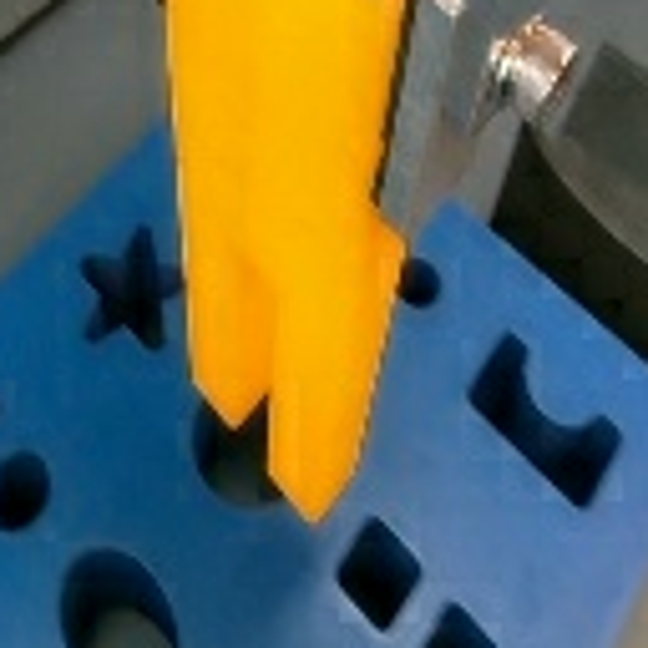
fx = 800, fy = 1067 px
> What's the as-the-crow-flies distance from point (523, 220) to the blue block at (169, 610), in millimetres?
198
> What's the as-the-crow-flies distance from point (478, 372) to point (306, 448), in millimetres?
112
> What's the as-the-crow-flies distance from point (594, 27) to point (620, 402), in millimetres?
223
> What's the as-the-crow-flies distance from point (645, 311) to point (589, 286), in millimetres?
23
> How far into the scene is the blue block at (169, 610), counting from the camera, in millimetres?
257
> Of point (594, 27) and point (620, 402), which is a longer way from the camera?
point (594, 27)
> Find the depth of point (478, 372). Answer in millimetres.
302
> camera distance: point (645, 311) less than point (306, 448)?
No
